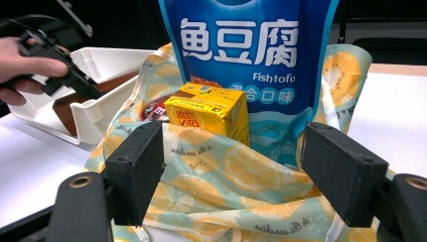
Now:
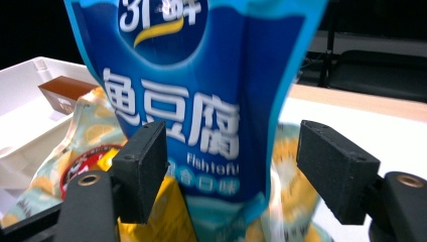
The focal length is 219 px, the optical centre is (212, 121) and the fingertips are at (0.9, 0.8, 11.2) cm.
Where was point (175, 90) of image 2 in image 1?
[244, 24]
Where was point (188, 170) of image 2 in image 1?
[254, 88]
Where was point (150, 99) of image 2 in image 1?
[223, 35]
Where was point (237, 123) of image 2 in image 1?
[297, 35]
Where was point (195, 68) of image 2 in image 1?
[263, 3]
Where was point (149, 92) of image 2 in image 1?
[222, 29]
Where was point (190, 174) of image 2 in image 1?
[255, 90]
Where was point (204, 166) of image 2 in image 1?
[269, 79]
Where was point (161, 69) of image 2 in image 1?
[234, 8]
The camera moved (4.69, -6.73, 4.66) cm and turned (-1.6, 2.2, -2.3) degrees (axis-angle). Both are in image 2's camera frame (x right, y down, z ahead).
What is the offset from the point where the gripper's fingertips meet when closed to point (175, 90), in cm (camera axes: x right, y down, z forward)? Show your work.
In image 1: (244, 24)
Lens distortion: small
Without the rotation = (244, 24) rotated by (1.6, -2.2, 2.3) degrees = (240, 18)
Shift in y = 18 - 90 = -72 px
Pixels from centre = 18 - 121 = -103 px
Depth = (focal length * move down - pixels from centre * move ahead) / shift = (219 * (-6.73) - (-103) * 4.66) / (-72) = (-1473.87 - (-479.98)) / (-72) = -993.89 / (-72) = 13.8 cm
Right of the camera = (x - centre x) * depth / focal length = (175 - 212) * 13.8 / 219 = -2.3 cm
Down from the camera = (y - centre y) * depth / focal length = (90 - 121) * 13.8 / 219 = -2.0 cm
Offset = (right, down, depth) - fingertips = (-2.3, -2.0, 13.8) - (0.9, 0.8, 11.2) = (-3.2, -2.8, 2.6) cm
Between the fingers? no
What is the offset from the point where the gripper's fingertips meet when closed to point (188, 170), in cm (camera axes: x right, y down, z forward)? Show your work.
In image 1: (254, 88)
Lens distortion: small
Without the rotation = (254, 88) rotated by (1.6, -2.2, 2.3) degrees = (247, 84)
Shift in y = 84 - 170 = -86 px
Pixels from centre = 84 - 121 = -37 px
Depth = (focal length * move down - pixels from centre * move ahead) / shift = (219 * (-6.73) - (-37) * 4.66) / (-86) = (-1473.87 - (-172.42)) / (-86) = -1301.45 / (-86) = 15.1 cm
Right of the camera = (x - centre x) * depth / focal length = (188 - 212) * 15.1 / 219 = -1.7 cm
Down from the camera = (y - centre y) * depth / focal length = (170 - 121) * 15.1 / 219 = 3.4 cm
Offset = (right, down, depth) - fingertips = (-1.7, 3.4, 15.1) - (0.9, 0.8, 11.2) = (-2.6, 2.6, 3.9) cm
Between the fingers? no
